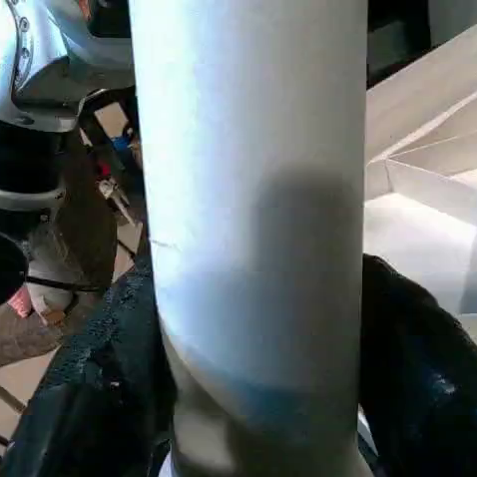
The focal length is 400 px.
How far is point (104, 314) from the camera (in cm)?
7.6
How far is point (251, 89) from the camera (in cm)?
6.0
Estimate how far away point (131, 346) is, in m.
0.07
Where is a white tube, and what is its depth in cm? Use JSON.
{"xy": [251, 87], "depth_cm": 6.0}
